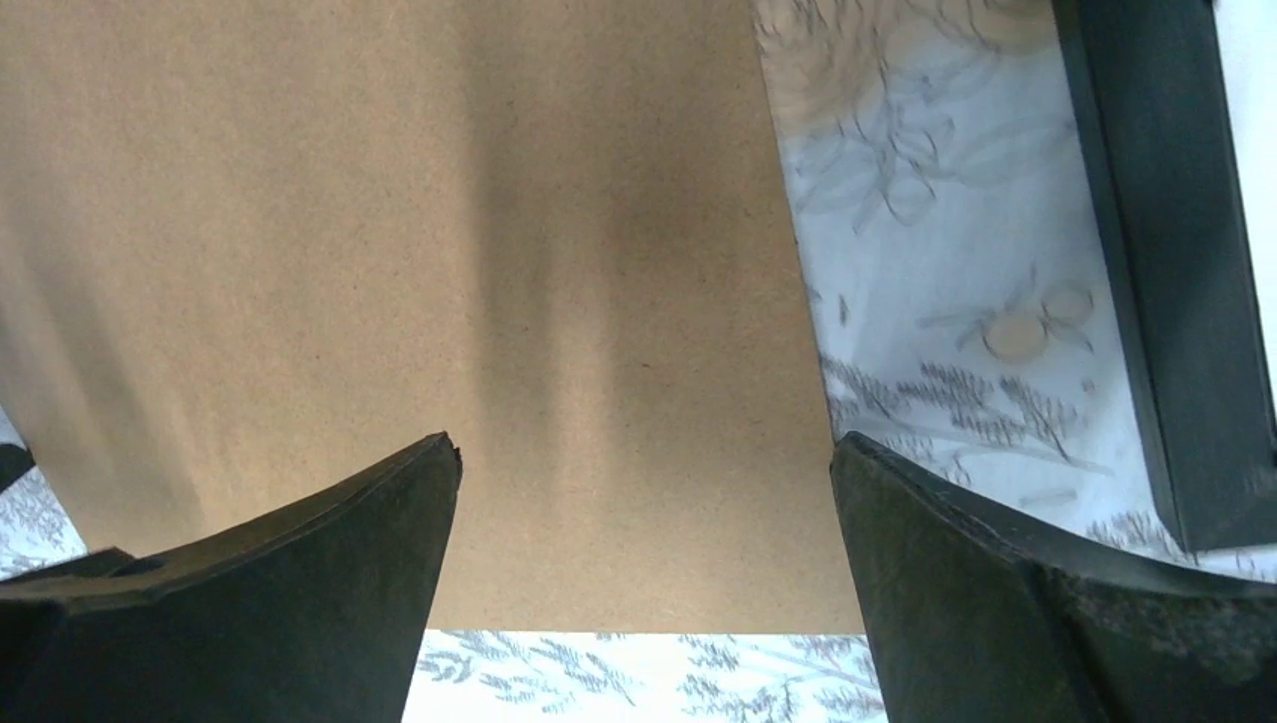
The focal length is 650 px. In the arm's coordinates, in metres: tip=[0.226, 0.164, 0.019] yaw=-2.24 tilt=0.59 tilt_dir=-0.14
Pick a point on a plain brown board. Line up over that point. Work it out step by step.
Plain brown board: at (387, 222)
Going straight down, the gripper lands at: (663, 419)
Error right in the picture ≈ -0.074 m
Error up in the picture ≈ 0.047 m
Picture right, in the arm's axes = (cos(yaw), sin(yaw)) = (cos(-2.24), sin(-2.24)) = (-0.620, -0.784)
Picture up, in the arm's axes = (-sin(yaw), cos(yaw)) = (0.784, -0.620)
Move = error right · picture right + error up · picture up = -0.074 · (-0.620, -0.784) + 0.047 · (0.784, -0.620) = (0.083, 0.029) m
New position = tip + move = (0.226, 0.164) + (0.083, 0.029) = (0.309, 0.193) m
Length of the move = √(0.083² + 0.029²) = 0.088 m
Lined up before moving (within 0.02 m)? 0.088 ≥ 0.02, so no
